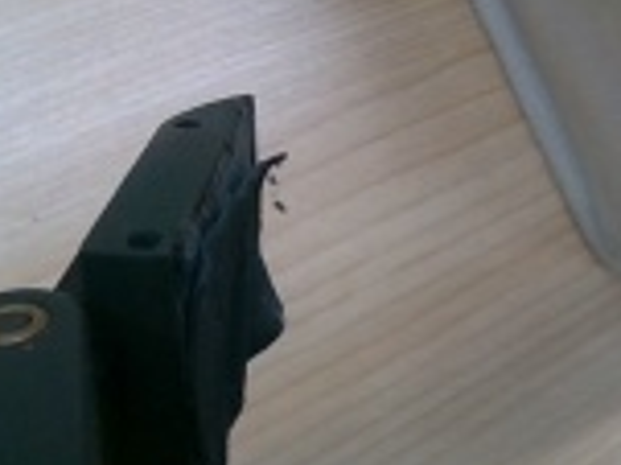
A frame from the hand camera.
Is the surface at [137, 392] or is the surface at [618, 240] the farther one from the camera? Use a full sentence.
Of the surface at [137, 392] and the surface at [618, 240], the one with the larger depth is the surface at [618, 240].

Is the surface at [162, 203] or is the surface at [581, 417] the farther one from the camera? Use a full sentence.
Of the surface at [162, 203] and the surface at [581, 417], the one with the larger depth is the surface at [581, 417].

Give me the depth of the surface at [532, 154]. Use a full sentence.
Measured from the camera, the surface at [532, 154] is 213 mm away.

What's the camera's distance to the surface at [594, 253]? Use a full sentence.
Relative to the camera, the surface at [594, 253] sits at a depth of 213 mm.

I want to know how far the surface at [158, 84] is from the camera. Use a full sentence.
The distance from the camera to the surface at [158, 84] comes out to 196 mm.

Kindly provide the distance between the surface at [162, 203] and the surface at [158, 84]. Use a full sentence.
The 3D distance between the surface at [162, 203] and the surface at [158, 84] comes to 116 mm.

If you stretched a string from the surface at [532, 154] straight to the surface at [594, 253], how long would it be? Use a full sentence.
The distance separating the surface at [532, 154] and the surface at [594, 253] is roughly 28 mm.

